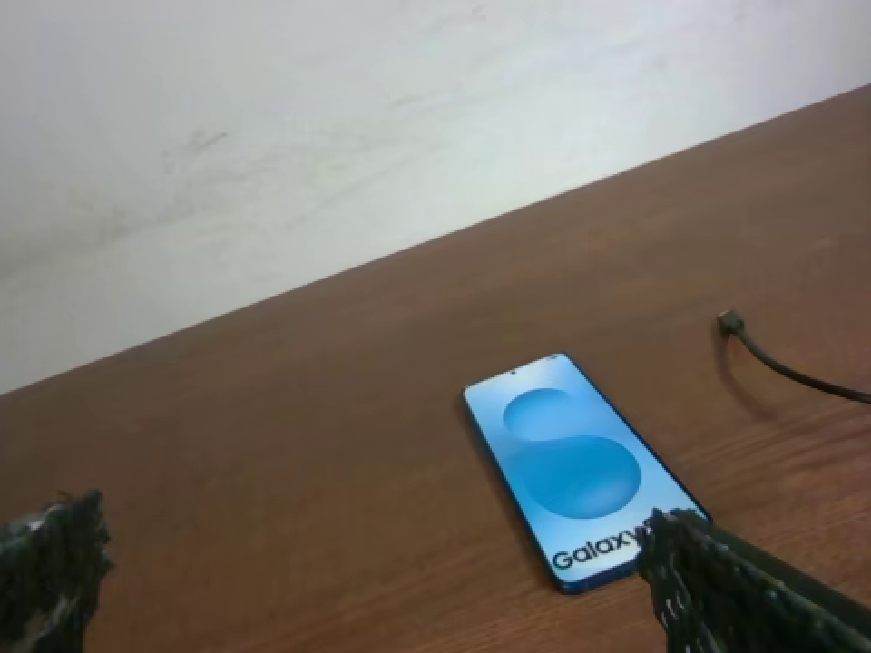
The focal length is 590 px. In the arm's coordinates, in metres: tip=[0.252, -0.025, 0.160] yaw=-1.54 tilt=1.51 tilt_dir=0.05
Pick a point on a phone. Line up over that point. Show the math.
Phone: pixel (588, 477)
Going straight down, the gripper lands: below the image
Offset right in the image ≈ 0.057 m
Offset up in the image ≈ 0.156 m
Image right, in the arm's axes = (cos(yaw), sin(yaw)) = (cos(-1.54), sin(-1.54)) = (0.031, -1.000)
Image up, in the arm's axes = (-sin(yaw), cos(yaw)) = (1.000, 0.031)
Move = offset right · image right + offset up · image up = 0.057 · (0.031, -1.000) + 0.156 · (1.000, 0.031) = (0.158, -0.052) m
New position = tip + move = (0.252, -0.025) + (0.158, -0.052) = (0.410, -0.077) m
Distance to move = √(0.158² + (-0.052)²) = 0.166 m
Lined up before the move (within 0.02 m)? 0.166 ≥ 0.02, so no
